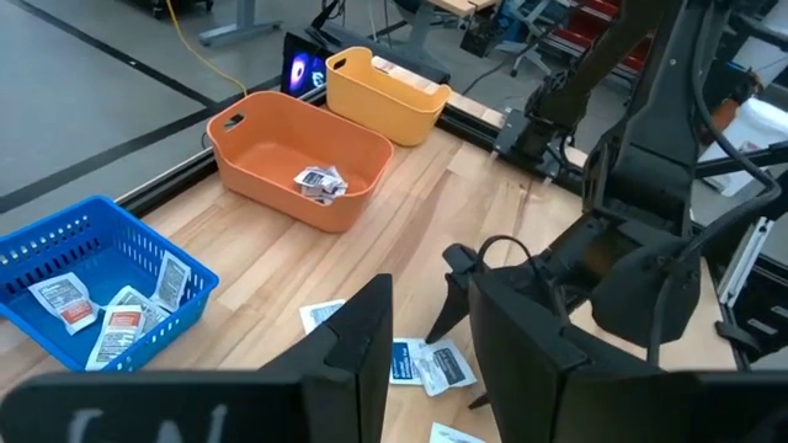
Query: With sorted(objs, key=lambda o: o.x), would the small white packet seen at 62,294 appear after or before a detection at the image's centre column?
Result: Before
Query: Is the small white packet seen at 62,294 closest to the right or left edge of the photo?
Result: Left
